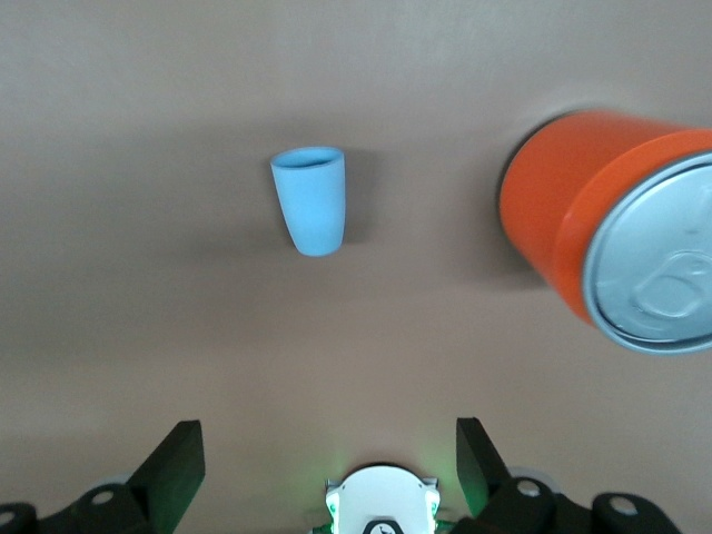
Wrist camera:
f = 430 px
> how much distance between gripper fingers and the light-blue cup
Around 309 millimetres.
